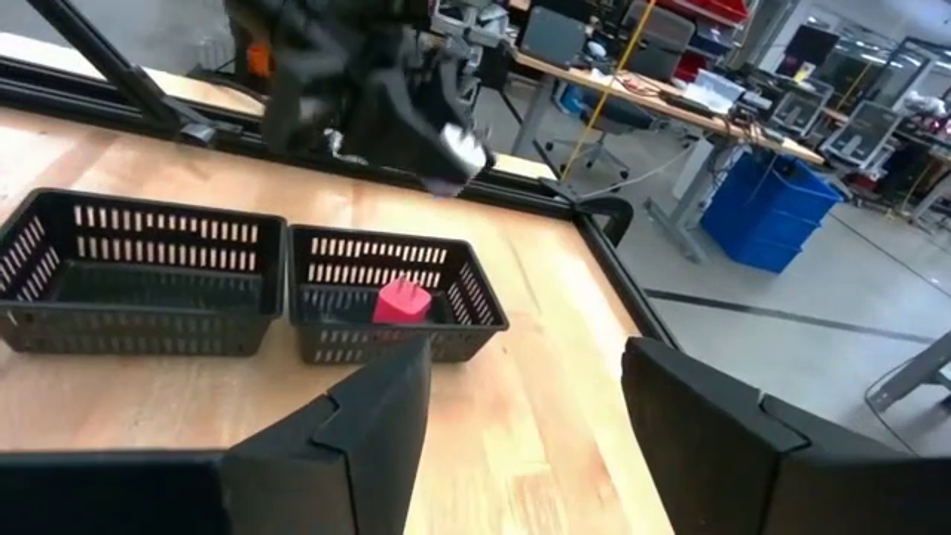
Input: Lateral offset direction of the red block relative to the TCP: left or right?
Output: Left.
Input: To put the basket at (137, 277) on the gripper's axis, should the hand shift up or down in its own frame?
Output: Down.
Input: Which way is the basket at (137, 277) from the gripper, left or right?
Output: Left.
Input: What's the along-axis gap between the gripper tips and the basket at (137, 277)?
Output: About 0.219 meters.
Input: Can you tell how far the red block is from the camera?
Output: About 0.349 meters.
